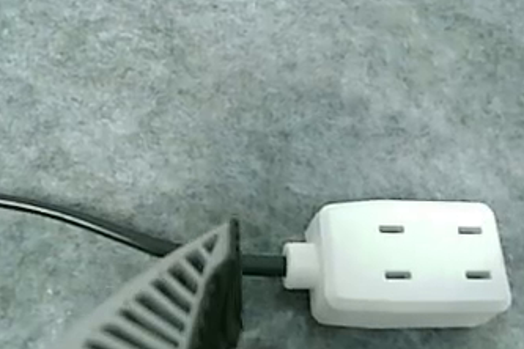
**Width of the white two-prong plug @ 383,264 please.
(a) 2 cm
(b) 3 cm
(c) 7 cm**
(b) 3 cm

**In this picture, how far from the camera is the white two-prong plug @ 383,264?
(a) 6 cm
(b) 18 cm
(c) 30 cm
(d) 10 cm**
(b) 18 cm

